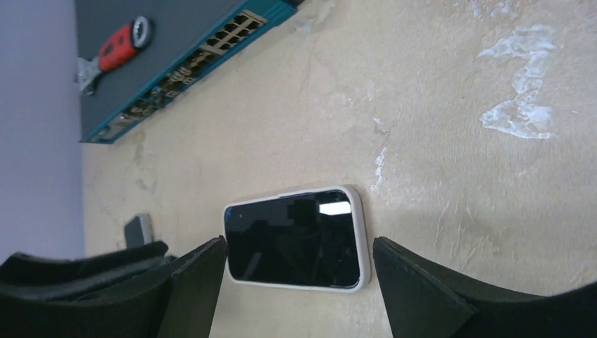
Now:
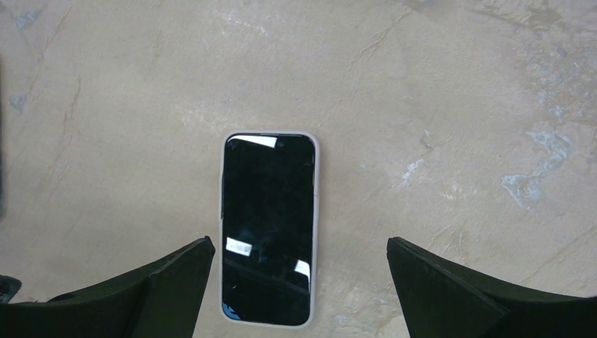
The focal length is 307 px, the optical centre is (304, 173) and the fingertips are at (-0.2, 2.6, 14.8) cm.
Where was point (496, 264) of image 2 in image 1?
[539, 229]
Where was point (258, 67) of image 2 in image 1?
[247, 146]
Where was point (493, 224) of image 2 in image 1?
[503, 179]
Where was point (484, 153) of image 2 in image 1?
[443, 106]
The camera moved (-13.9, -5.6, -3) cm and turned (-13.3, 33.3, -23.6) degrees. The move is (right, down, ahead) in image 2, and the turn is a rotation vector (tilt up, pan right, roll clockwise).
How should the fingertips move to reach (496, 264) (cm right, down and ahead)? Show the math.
Same point in image 1: (539, 229)
Lens distortion: small
Corrected for the turn = (539, 229) rotated by (13.3, -33.3, 23.6) degrees = (308, 191)
Shift in x = 308 - 496 = -188 px
Pixels from centre = 308 - 304 = 4 px
Depth = (focal length * move right - pixels from centre * move ahead) / shift = (307 * (-13.9) - 4 * (-3)) / (-188) = (-4267.3 - (-12)) / (-188) = -4255.3 / (-188) = 22.6 cm
Right of the camera ~ 14.3 cm
Down from the camera ~ 6.8 cm
From the fingertips = (right, down, depth) - fingertips = (14.3, 6.8, 22.6) - (-0.2, 2.6, 14.8) = (14.5, 4.2, 7.8) cm
Is that point where the fingertips would close? no
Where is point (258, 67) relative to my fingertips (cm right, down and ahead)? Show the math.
Same point in image 1: (247, 146)
Lens distortion: small
Corrected for the turn = (247, 146) rotated by (13.3, -33.3, 23.6) degrees = (47, -30)
Shift in x = 47 - 258 = -211 px
Pixels from centre = 47 - 304 = -257 px
Depth = (focal length * move right - pixels from centre * move ahead) / shift = (307 * (-13.9) - (-257) * (-3)) / (-211) = (-4267.3 - 771) / (-211) = -5038.3 / (-211) = 23.9 cm
Right of the camera = (x - centre x) * depth / focal length = (258 - 304) * 23.9 / 307 = -3.6 cm
Down from the camera = (y - centre y) * depth / focal length = (67 - 173) * 23.9 / 307 = -8.3 cm
From the fingertips = (right, down, depth) - fingertips = (-3.6, -8.3, 23.9) - (-0.2, 2.6, 14.8) = (-3.4, -10.9, 9.1) cm
Is that point where the fingertips would close? no
